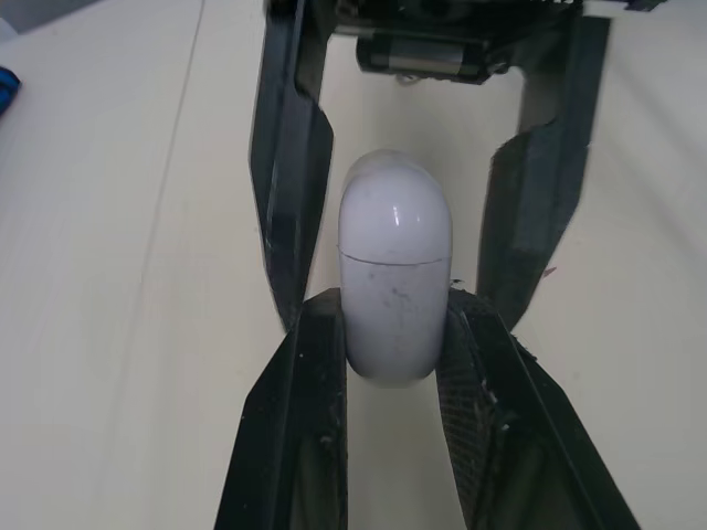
### How far is the earbud case @ (396, 276) located from pixel (429, 55)? Roughly is fine. Spell it out.
Three inches.

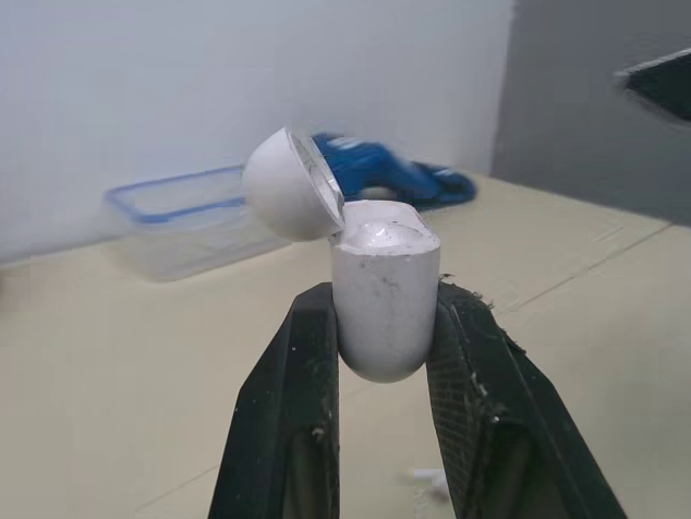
### How far is pixel (497, 28) located from the white earbud case @ (385, 291)? Roughly is fine. Spell it out.
Thirty-eight inches.

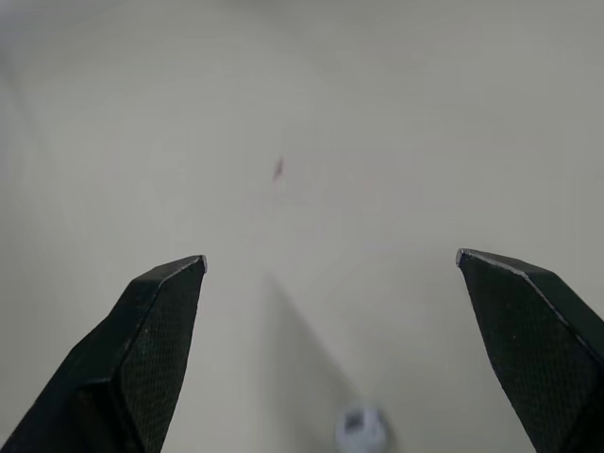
### How far is pixel (137, 292) located from the small white earbud @ (360, 429)? Roughly is fine. Spell it out.
Three inches.

